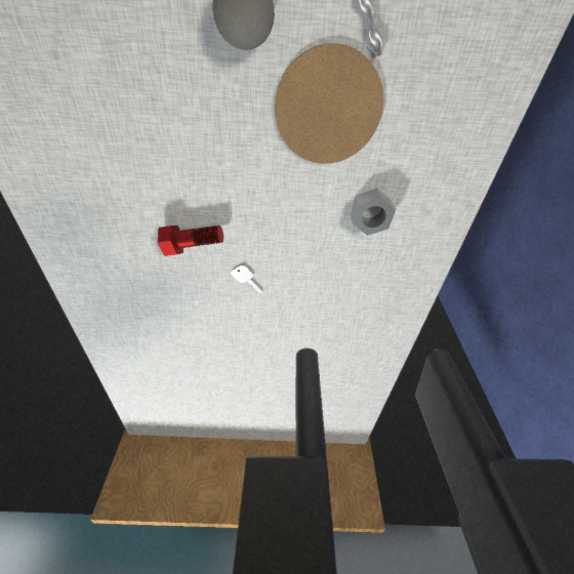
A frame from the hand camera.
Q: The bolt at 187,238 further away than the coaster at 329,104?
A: Yes.
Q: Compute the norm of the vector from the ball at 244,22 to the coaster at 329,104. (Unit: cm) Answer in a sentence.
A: In the real scene, the ball at 244,22 and the coaster at 329,104 are separated by 9.4 centimetres, point to point.
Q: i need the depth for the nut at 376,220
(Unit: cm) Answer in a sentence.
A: Looking through the camera, the nut at 376,220 is about 35.6 centimetres away.
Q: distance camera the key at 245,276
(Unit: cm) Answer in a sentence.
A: From the viewpoint of this photo, the key at 245,276 is 41.6 centimetres away.
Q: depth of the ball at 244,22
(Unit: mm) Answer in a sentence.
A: The camera is separated from the ball at 244,22 by 223 millimetres.
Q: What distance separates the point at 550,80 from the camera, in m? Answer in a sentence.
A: Relative to the camera, the point at 550,80 sits at a depth of 0.702 metres.
